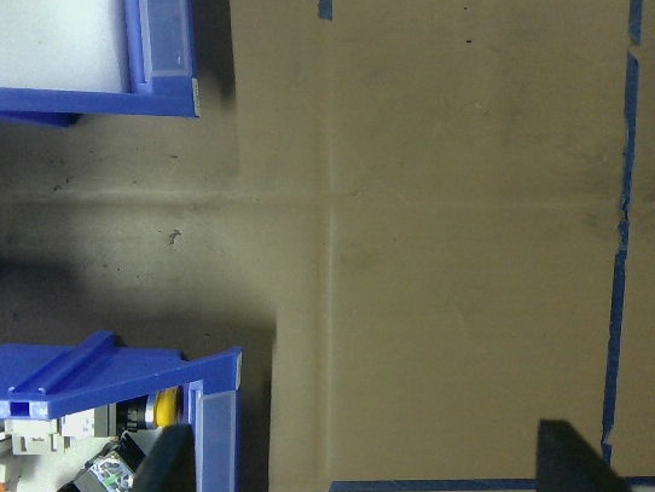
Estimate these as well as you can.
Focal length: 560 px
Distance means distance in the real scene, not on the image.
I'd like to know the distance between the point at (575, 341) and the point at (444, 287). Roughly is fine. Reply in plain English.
It comes to 0.12 m.

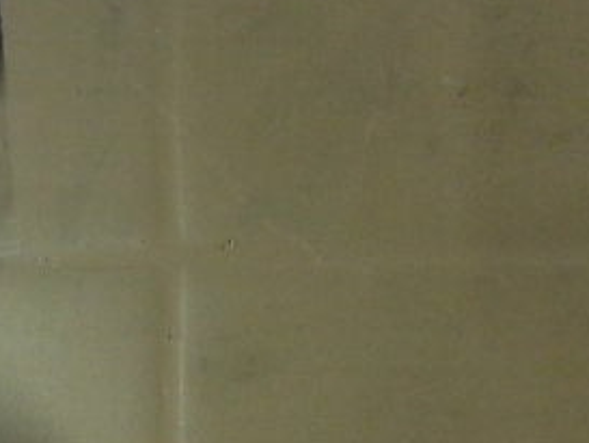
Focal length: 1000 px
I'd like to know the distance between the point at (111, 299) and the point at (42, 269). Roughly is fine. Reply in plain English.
It comes to 0.03 m.

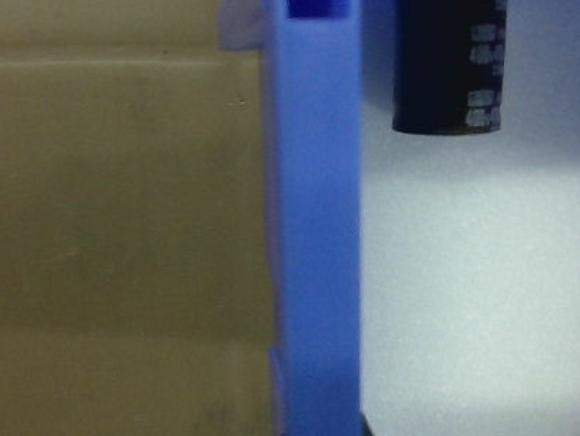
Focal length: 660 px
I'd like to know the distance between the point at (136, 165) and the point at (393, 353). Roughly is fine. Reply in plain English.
It comes to 0.18 m.

